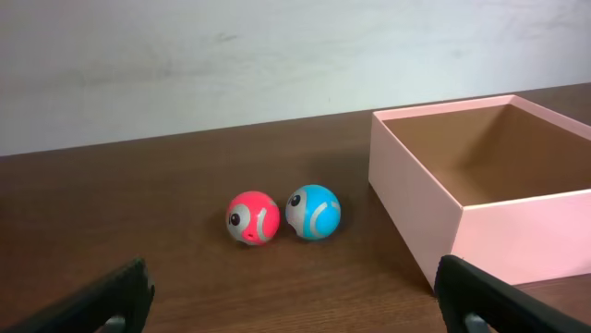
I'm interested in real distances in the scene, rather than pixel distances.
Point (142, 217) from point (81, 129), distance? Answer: ~32.6 cm
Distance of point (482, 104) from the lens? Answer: ~37.9 cm
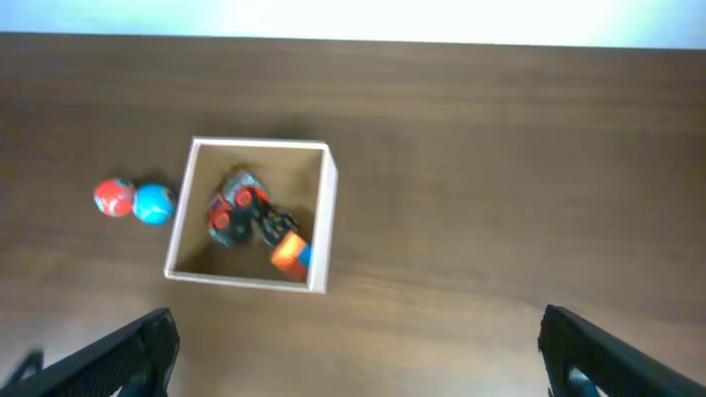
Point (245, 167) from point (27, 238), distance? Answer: ~38.8 cm
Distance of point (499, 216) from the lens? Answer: ~52.3 cm
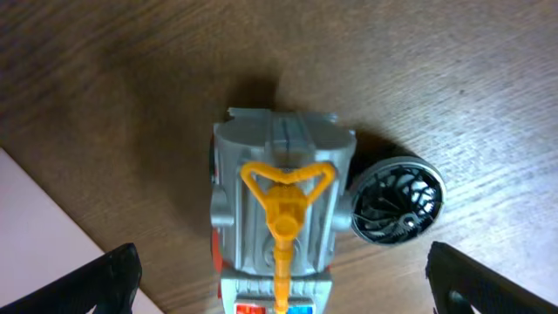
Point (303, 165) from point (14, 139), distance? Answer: ~16.2 cm
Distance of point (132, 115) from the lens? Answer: ~14.5 cm
